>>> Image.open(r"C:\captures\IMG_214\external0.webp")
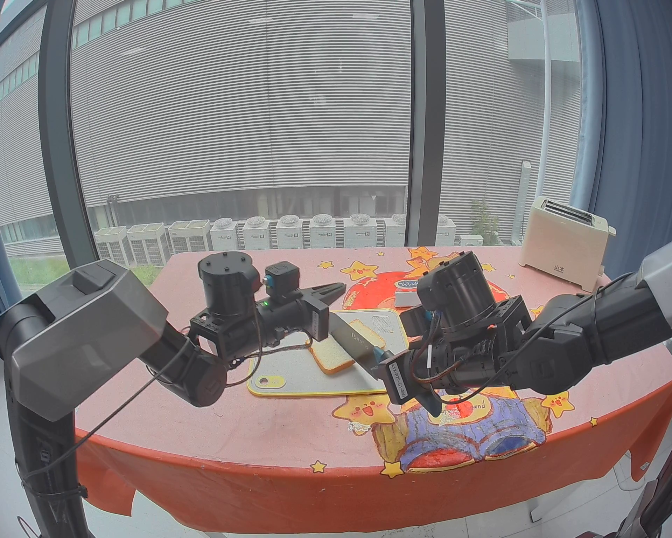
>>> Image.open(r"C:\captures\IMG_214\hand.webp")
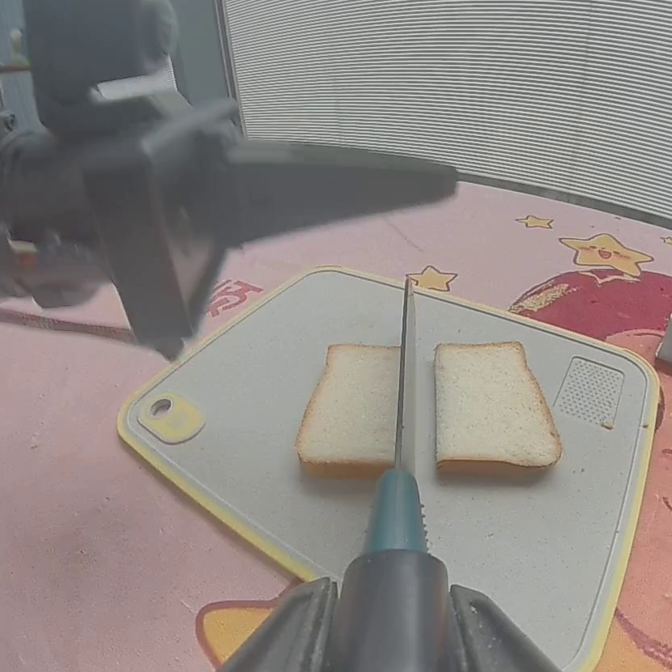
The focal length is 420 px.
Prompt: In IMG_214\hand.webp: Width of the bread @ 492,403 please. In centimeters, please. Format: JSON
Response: {"answer_cm": 5.5}

